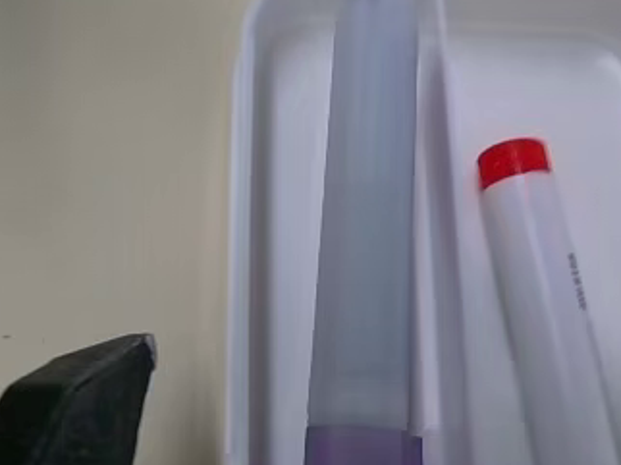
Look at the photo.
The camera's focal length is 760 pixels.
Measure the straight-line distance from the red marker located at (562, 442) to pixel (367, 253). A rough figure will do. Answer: 2 in
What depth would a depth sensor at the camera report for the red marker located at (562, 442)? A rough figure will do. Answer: 5 in
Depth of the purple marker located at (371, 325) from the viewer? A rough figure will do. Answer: 5 in
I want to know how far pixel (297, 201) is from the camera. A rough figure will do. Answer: 6 in
